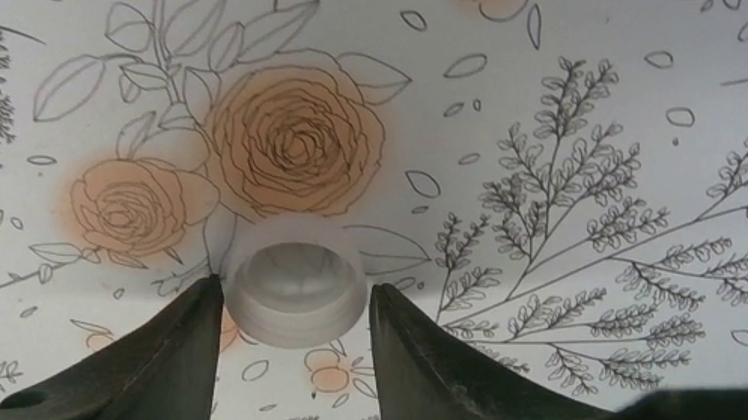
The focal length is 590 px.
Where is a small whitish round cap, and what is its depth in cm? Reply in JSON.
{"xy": [295, 286], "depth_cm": 14.3}
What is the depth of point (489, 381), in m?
0.083
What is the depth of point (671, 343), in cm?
16.3
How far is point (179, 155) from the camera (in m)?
0.131
